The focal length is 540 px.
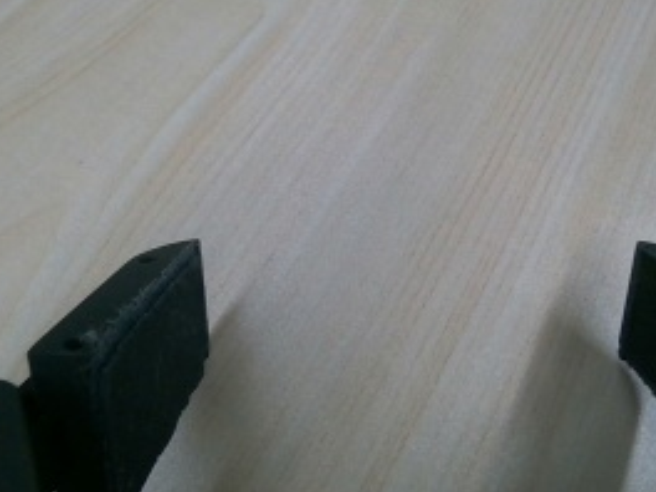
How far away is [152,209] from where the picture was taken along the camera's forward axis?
4.77 inches

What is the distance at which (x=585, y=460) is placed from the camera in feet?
0.31

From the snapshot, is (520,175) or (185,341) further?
(520,175)

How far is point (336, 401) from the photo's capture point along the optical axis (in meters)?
0.10

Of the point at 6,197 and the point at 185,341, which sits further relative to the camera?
the point at 6,197

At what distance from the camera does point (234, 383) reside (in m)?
0.10

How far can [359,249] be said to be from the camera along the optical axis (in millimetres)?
114

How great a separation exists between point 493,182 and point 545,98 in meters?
0.03

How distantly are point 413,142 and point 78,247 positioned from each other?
0.08 metres

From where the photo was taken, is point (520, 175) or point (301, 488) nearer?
point (301, 488)

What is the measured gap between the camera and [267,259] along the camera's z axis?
115 mm

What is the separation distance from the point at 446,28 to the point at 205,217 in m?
0.08

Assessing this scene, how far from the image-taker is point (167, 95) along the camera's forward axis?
135 mm

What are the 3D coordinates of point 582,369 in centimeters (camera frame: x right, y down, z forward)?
(4.9, 2.4, 10.1)

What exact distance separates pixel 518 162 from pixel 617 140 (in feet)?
0.08

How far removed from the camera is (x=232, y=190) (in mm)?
122

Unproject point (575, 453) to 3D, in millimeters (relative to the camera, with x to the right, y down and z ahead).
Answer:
(45, 38, 95)

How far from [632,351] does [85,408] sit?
0.289 feet

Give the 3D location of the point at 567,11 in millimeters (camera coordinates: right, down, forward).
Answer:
(66, -64, 142)

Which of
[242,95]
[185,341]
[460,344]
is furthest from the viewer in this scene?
[242,95]

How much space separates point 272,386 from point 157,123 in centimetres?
6.9

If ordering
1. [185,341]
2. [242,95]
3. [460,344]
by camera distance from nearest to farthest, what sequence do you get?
[185,341], [460,344], [242,95]

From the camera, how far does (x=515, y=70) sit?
0.13m
